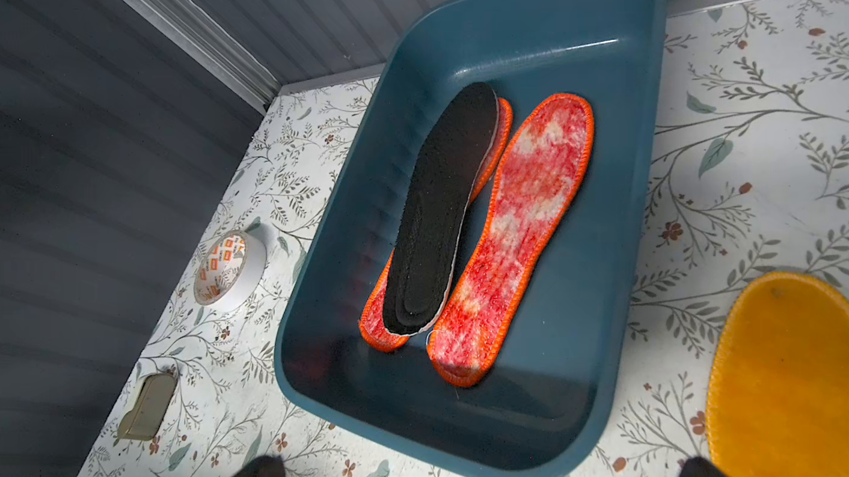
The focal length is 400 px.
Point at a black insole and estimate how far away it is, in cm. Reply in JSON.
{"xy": [455, 147], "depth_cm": 37.0}
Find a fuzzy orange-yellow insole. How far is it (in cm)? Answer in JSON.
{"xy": [804, 417], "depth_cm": 20.2}
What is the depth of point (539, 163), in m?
0.333
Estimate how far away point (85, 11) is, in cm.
51.5
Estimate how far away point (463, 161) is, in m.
0.358
